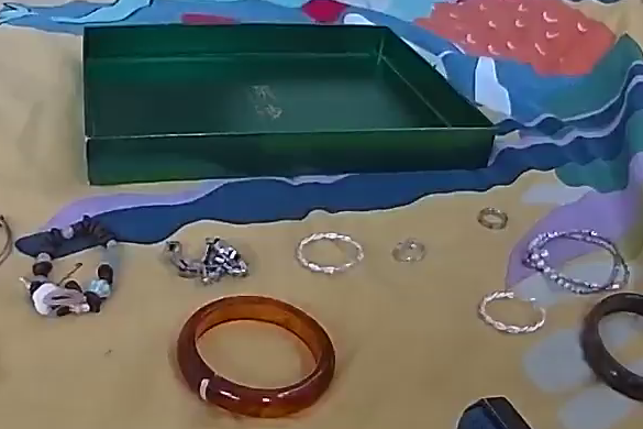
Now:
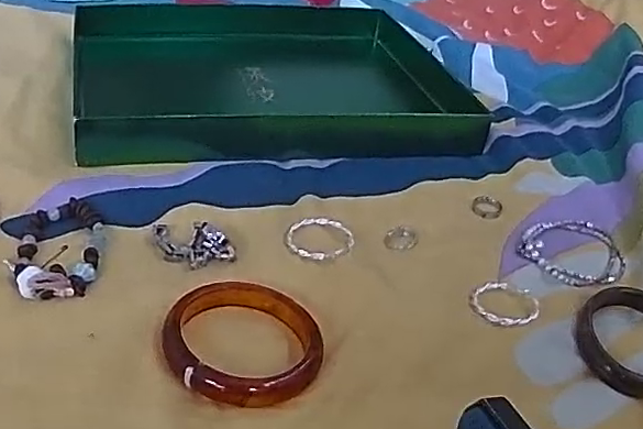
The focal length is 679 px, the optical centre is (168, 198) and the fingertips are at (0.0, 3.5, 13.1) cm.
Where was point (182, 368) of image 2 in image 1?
[197, 380]
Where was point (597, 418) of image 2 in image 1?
[605, 424]
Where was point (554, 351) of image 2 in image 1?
[561, 358]
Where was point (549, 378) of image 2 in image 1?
[557, 385]
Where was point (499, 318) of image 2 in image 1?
[507, 326]
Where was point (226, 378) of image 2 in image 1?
[241, 390]
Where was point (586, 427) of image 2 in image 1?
out of view
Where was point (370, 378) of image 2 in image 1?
[382, 388]
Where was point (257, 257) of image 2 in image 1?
[269, 272]
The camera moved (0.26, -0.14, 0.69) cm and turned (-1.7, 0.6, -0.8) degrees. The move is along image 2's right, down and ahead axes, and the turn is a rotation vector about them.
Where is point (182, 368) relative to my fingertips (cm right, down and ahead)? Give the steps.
Match in image 1: (197, 380)
Lens distortion: small
Corrected for the turn = (197, 380) rotated by (1.7, -0.6, 0.8) degrees = (187, 359)
Parallax in y = 359 - 368 = -9 px, too small to triangulate
Depth by eye ≈ 30.0 cm
Right of the camera ≈ 0.6 cm
Down from the camera ≈ 7.7 cm
From the fingertips = (right, down, depth) - fingertips = (0.6, 7.7, 30.0) - (0.0, 3.5, 13.1) = (0.6, 4.2, 16.9) cm
Is that point where the fingertips would close? no
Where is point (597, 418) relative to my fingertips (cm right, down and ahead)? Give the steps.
Match in image 1: (605, 424)
Lens distortion: too large to triangulate
Depth by eye ≈ 26.6 cm
Right of the camera ≈ 20.6 cm
Down from the camera ≈ 10.5 cm
From the fingertips = (right, down, depth) - fingertips = (20.6, 10.5, 26.6) - (0.0, 3.5, 13.1) = (20.6, 7.0, 13.5) cm
Is that point where the fingertips would close? no
